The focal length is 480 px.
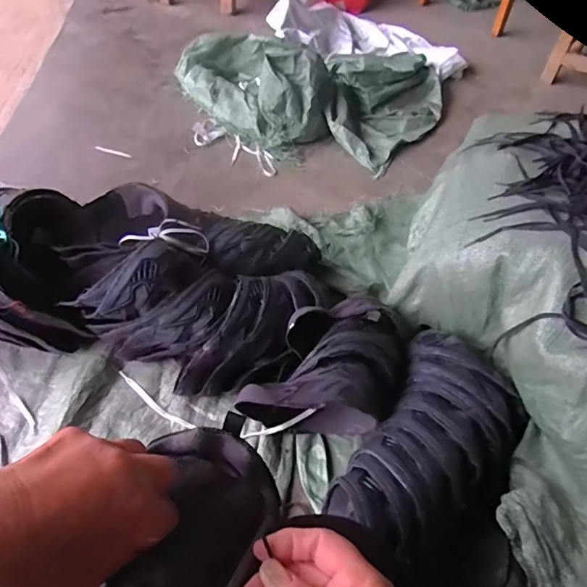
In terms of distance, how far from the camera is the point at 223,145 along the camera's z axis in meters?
1.37

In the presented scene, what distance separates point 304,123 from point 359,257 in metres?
0.48

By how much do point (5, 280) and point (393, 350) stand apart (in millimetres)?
680

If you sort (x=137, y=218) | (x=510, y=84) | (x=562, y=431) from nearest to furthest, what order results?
1. (x=562, y=431)
2. (x=137, y=218)
3. (x=510, y=84)

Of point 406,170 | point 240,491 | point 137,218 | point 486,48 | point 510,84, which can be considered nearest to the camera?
point 240,491

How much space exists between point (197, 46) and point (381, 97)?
2.019 feet

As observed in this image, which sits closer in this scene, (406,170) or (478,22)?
(406,170)

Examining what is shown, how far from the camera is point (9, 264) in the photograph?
0.85 meters

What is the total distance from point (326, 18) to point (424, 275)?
4.352ft

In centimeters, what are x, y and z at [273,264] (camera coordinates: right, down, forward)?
(-3.8, -5.4, 91.2)

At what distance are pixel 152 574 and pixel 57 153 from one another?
131.8cm

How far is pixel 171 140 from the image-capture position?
1.39m

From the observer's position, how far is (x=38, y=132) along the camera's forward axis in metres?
1.42

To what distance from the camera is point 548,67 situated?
1631 mm

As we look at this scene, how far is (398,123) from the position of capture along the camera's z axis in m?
1.44

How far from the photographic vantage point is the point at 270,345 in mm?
814

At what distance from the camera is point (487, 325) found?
82.9 cm

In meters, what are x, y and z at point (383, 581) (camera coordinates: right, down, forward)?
(0.051, 0.162, 0.273)

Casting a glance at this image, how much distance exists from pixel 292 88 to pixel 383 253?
1.812ft

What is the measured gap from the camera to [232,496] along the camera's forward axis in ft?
1.08

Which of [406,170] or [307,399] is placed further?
[406,170]

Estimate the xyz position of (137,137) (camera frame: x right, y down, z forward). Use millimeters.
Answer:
(-448, -448, 1391)

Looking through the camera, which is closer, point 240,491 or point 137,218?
point 240,491
